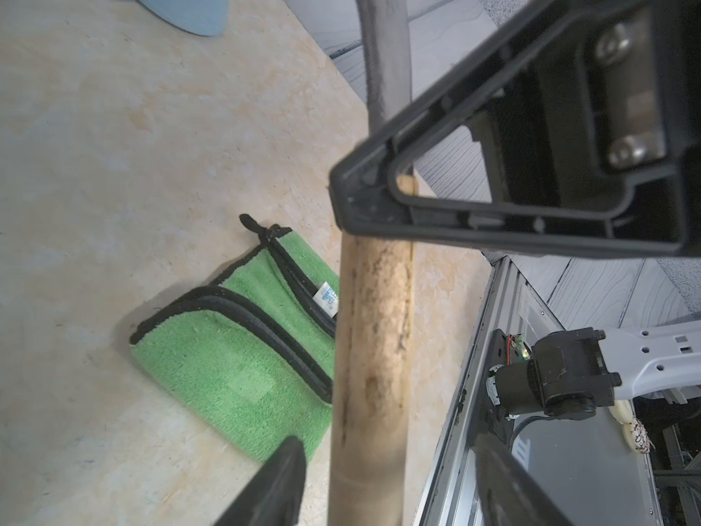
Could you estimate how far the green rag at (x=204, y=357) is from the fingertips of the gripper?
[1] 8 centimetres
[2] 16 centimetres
[2] 16 centimetres

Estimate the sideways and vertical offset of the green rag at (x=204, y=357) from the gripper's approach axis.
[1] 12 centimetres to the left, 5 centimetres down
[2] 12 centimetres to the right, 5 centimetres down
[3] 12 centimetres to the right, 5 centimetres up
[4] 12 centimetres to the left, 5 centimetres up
[1] 12 centimetres to the left, 5 centimetres down

